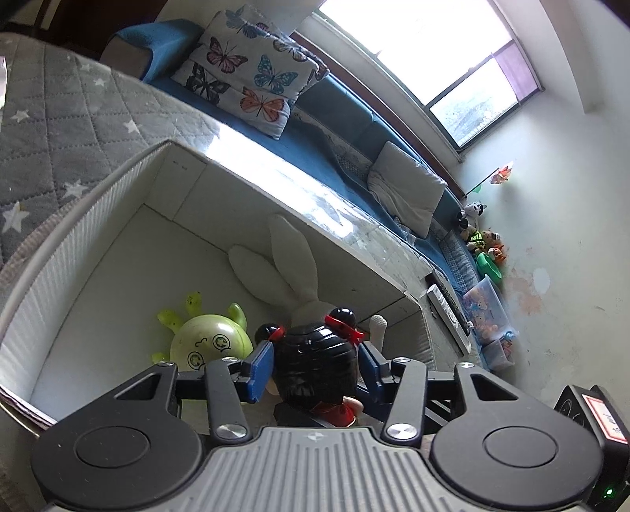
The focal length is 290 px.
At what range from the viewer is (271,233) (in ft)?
0.692

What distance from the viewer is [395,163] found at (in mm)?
1717

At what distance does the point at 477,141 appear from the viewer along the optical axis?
244.3 cm

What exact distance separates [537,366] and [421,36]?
8.828 ft

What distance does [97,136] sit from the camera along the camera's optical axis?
194mm

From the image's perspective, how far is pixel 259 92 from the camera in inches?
43.79

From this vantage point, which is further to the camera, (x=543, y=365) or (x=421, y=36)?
(x=421, y=36)

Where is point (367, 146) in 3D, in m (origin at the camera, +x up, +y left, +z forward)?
(0.821, -0.308, 1.690)

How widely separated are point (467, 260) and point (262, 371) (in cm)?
214.1

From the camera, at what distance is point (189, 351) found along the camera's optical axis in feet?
0.425

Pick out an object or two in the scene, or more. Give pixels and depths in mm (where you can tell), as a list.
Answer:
- window (445, 59)
- box (256, 213): 208 mm

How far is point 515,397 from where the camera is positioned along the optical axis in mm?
62

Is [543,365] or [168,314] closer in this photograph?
[168,314]

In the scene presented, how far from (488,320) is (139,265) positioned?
189.4cm

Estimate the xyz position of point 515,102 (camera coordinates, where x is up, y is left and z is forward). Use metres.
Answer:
(1.778, -2.012, 2.064)

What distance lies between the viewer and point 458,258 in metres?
2.007

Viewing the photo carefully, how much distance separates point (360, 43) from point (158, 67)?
1.735 meters

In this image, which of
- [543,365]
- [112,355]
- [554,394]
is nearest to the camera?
[112,355]
